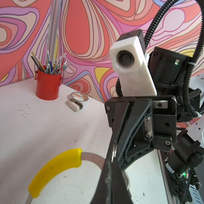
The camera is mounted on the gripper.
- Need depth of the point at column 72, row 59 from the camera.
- ~71.4 cm
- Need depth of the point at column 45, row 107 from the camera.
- ~48.4 cm
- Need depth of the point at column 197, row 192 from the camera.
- ~37.0 cm
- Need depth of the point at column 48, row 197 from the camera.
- ~25.7 cm
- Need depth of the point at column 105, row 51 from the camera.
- ~63.7 cm
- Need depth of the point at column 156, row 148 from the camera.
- ~15.5 cm
